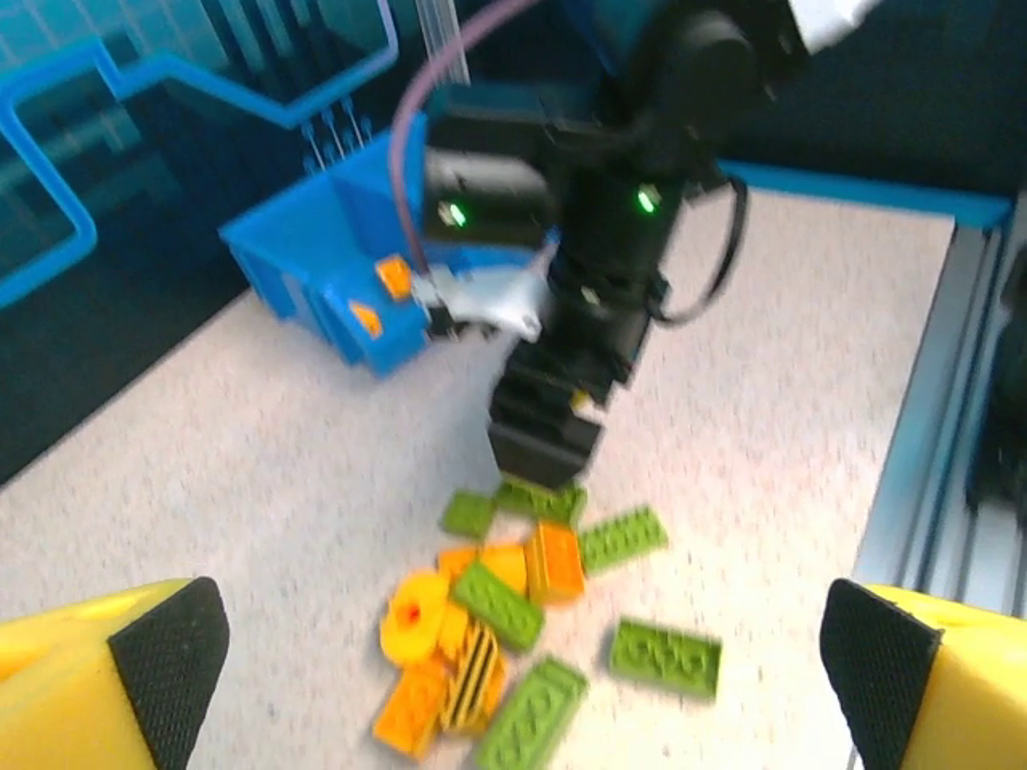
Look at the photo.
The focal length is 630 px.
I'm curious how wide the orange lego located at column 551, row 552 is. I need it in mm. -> approx. 37 mm
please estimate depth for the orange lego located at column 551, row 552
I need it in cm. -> approx. 42.7 cm
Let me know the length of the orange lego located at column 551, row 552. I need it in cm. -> approx. 5.5 cm
